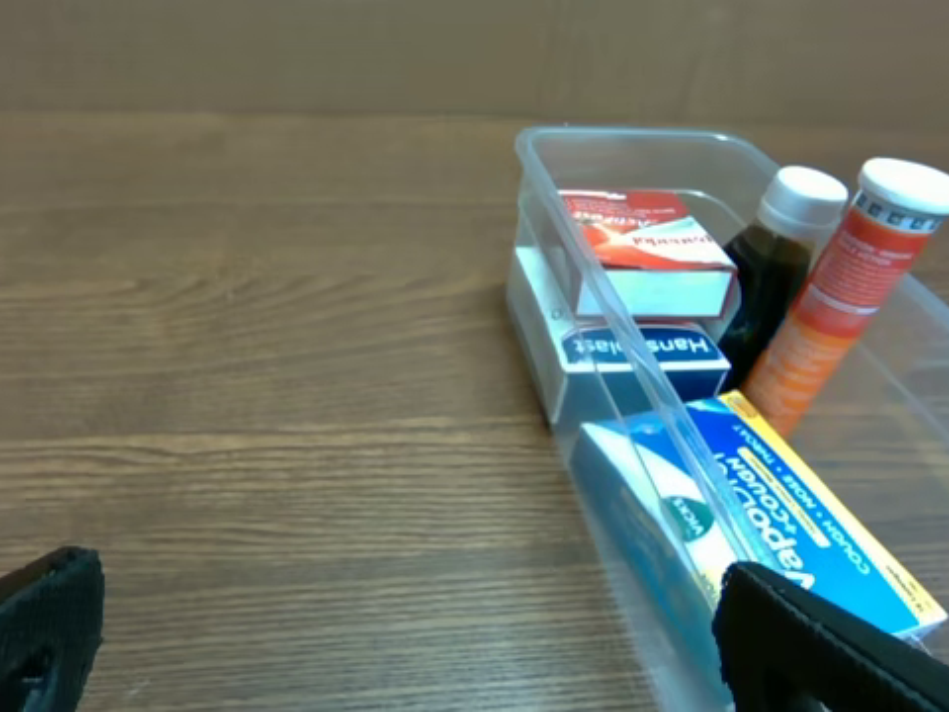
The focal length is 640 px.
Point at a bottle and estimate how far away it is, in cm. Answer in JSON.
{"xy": [807, 196], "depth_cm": 26.5}
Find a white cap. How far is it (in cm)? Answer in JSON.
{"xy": [904, 184], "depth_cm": 22.1}
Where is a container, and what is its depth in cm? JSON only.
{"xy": [916, 434], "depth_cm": 23.7}
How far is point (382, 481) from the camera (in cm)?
28.4
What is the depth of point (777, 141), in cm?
60.0
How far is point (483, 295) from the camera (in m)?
0.390
